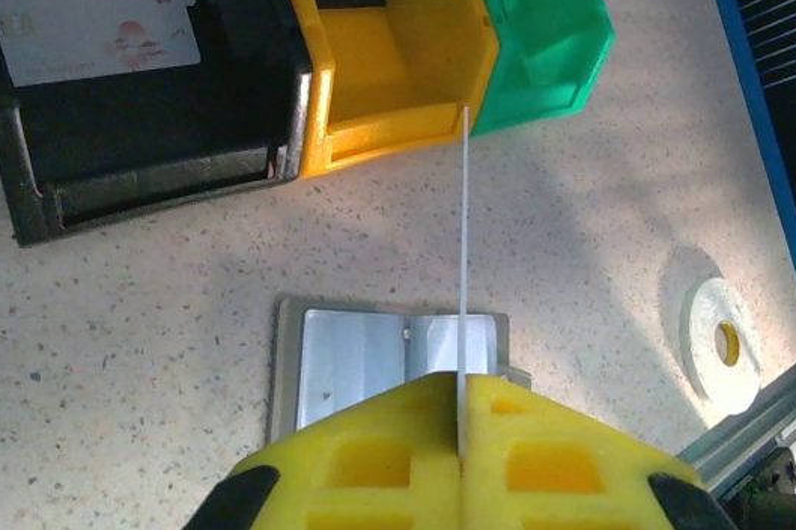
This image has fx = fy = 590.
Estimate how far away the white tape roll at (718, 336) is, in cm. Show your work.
Physical size ≈ 12.1 cm
Edges: (701, 285), (739, 412)
Apparent size = √((739 - 701)² + (412 - 285)²) = 133 px
Distance = focal length × physical size / apparent size = 590 × 12.1 / 133 = 53.7 cm
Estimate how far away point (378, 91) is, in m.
0.371
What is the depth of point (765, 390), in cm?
58.7
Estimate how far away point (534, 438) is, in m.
0.070
